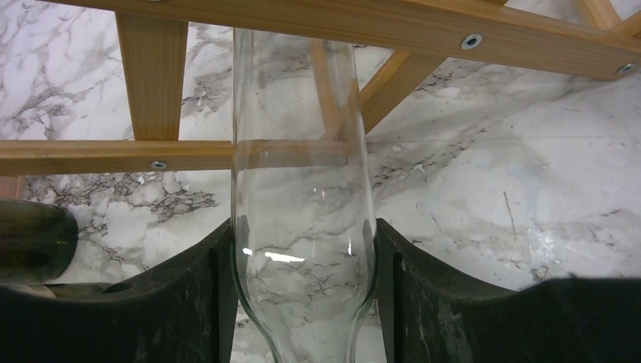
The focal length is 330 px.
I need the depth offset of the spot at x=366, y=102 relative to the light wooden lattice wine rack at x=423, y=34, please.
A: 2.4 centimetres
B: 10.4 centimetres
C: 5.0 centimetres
C
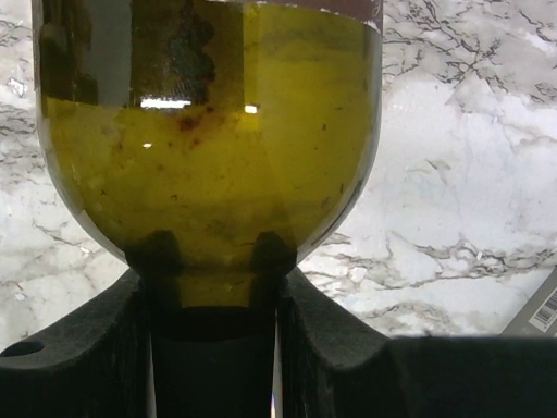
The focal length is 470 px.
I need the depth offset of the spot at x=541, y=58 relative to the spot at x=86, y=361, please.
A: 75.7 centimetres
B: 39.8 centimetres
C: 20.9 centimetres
C
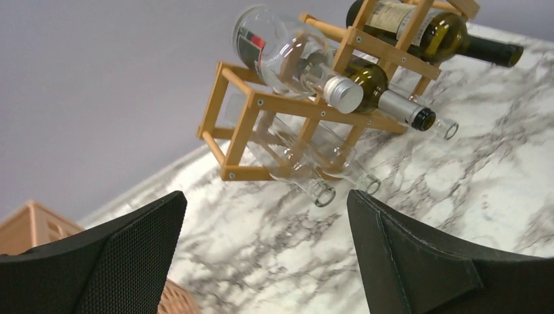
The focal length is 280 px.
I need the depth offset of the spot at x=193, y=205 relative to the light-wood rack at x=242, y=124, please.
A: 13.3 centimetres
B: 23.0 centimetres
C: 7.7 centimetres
B
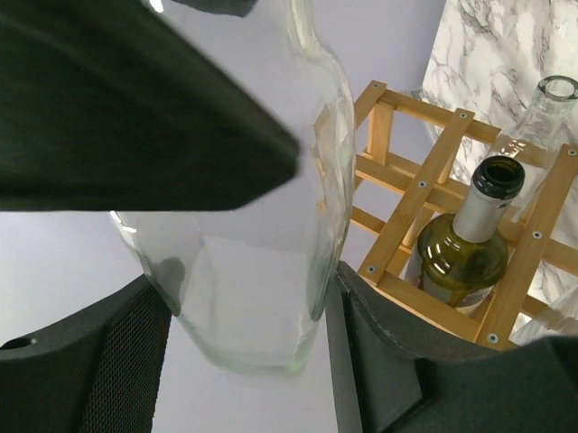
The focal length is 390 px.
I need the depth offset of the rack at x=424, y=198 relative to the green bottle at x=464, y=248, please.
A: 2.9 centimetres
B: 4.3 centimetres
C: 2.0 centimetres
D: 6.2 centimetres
D
